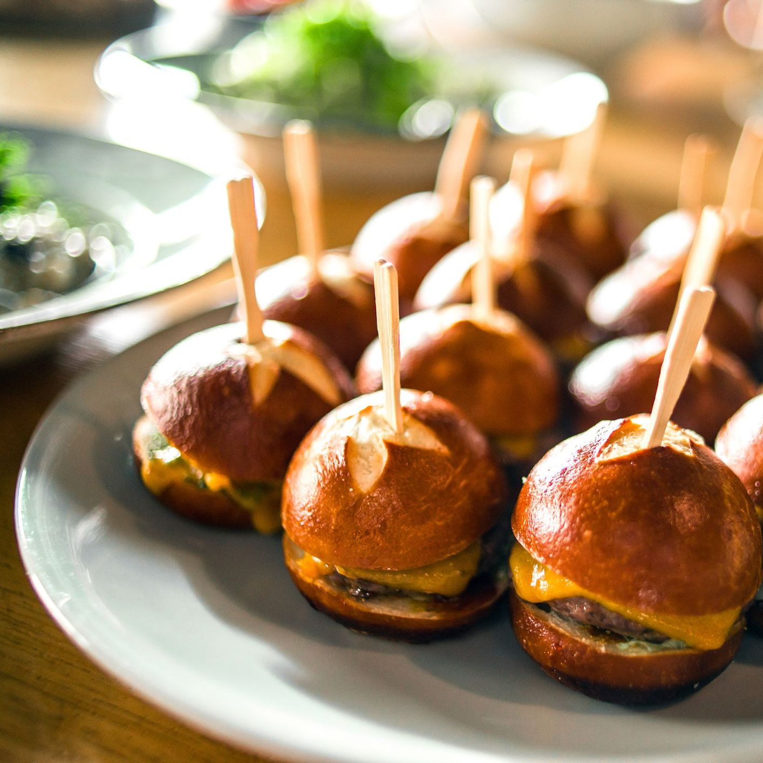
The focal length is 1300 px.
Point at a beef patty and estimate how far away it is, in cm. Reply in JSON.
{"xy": [604, 619], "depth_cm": 29.8}
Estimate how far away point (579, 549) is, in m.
0.29
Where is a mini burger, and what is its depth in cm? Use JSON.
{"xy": [396, 518], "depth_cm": 30.8}
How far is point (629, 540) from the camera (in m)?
0.29
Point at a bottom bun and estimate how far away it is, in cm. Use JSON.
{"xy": [615, 661], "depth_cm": 29.6}
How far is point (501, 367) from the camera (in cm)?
37.3
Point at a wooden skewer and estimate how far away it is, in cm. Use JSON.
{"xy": [389, 339], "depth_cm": 30.7}
